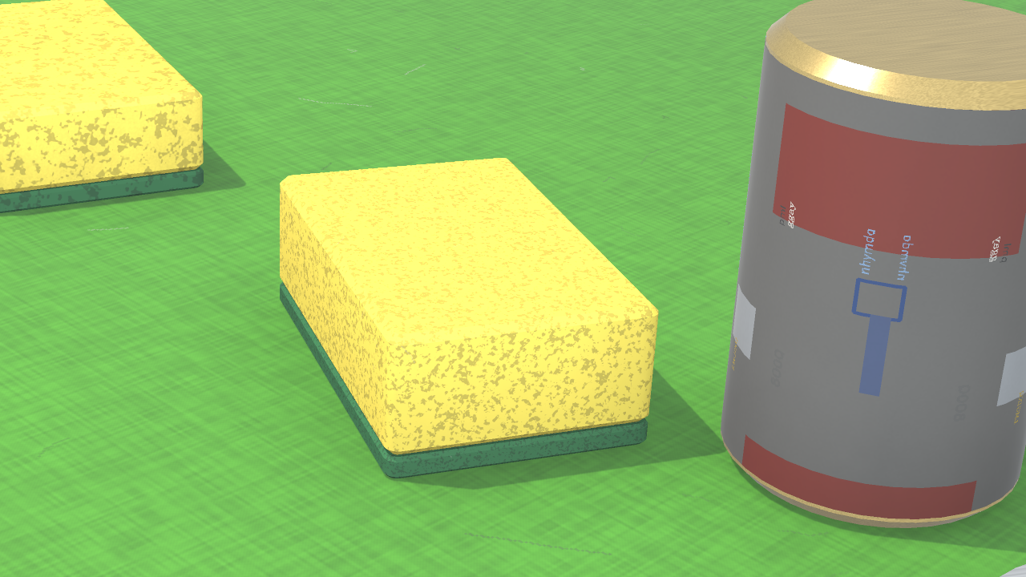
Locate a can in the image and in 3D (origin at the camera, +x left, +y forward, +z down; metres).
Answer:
(884,264), at (-0.081, 0.409, -0.005)

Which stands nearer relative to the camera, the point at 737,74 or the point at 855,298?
the point at 855,298

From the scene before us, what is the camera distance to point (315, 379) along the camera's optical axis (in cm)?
49.1

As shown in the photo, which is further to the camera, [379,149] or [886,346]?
[379,149]

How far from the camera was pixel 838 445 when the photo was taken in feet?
1.409

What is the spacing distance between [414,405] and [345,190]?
92 millimetres

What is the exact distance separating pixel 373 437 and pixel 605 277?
7.0 centimetres

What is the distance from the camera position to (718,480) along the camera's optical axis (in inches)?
17.92

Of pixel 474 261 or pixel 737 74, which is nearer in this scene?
pixel 474 261

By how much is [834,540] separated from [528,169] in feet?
0.779

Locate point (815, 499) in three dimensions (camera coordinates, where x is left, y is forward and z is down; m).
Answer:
(-0.071, 0.437, 0.049)

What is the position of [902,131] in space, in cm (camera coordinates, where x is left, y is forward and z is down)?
(-8.2, 39.6, -3.3)

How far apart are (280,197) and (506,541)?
0.456 feet

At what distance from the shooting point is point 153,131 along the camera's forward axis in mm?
591

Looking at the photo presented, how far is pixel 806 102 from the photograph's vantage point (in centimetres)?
40.8

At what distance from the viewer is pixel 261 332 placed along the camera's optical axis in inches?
20.24

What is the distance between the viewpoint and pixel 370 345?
0.447 m

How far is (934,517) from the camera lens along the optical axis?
435mm
